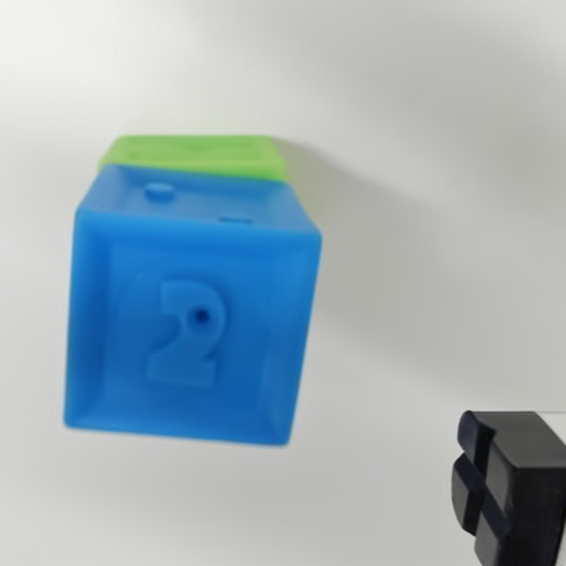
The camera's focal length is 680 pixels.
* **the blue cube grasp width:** 5 cm
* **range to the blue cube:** 15 cm
